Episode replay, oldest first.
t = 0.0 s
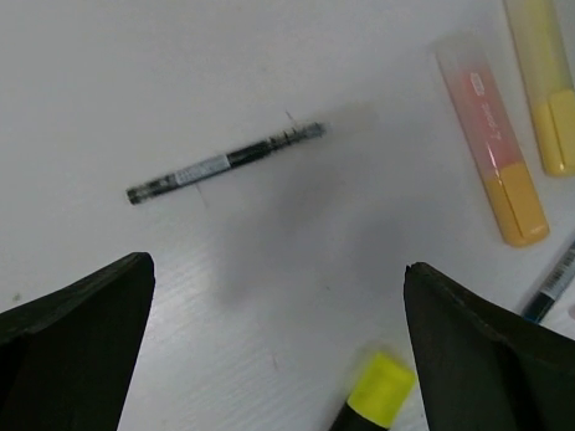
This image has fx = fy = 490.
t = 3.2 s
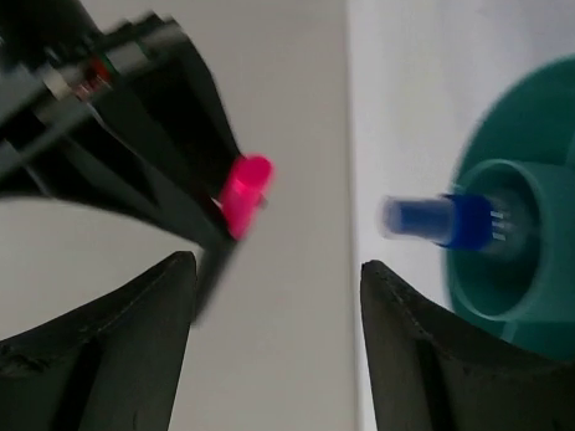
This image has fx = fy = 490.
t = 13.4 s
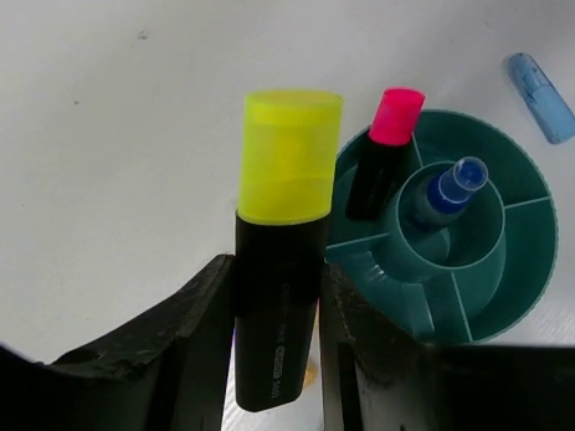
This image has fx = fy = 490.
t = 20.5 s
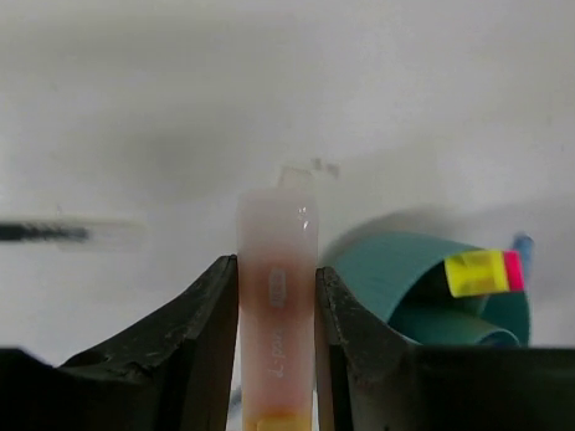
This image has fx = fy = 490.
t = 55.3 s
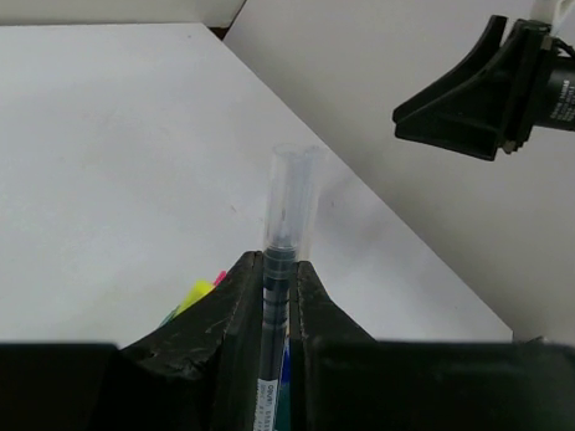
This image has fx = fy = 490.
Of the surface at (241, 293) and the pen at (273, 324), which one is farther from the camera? The pen at (273, 324)
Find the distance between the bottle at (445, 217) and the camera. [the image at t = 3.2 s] About 186 millimeters
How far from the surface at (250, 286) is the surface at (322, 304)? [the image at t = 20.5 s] About 42 millimeters
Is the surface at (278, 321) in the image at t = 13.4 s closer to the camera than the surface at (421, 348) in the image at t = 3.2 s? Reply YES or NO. NO
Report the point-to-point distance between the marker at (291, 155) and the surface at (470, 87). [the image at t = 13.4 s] About 347 millimeters
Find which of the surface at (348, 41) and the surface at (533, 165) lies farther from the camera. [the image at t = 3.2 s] The surface at (348, 41)
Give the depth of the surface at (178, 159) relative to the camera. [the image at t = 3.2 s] About 196 millimeters
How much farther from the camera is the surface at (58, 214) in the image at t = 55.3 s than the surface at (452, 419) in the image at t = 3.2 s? 334 millimeters
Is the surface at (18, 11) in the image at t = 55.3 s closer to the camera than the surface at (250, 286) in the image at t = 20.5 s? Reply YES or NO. NO
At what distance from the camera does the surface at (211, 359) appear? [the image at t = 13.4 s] About 102 millimeters
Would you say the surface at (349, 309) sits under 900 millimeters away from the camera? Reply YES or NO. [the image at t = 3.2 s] YES
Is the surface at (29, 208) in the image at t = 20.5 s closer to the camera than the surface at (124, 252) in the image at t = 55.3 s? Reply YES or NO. YES
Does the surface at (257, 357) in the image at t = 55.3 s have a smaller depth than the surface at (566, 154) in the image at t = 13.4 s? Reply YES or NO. YES
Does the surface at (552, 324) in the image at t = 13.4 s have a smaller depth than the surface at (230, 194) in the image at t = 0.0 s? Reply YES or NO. NO
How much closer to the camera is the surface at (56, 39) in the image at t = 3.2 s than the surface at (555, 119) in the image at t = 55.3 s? 179 millimeters
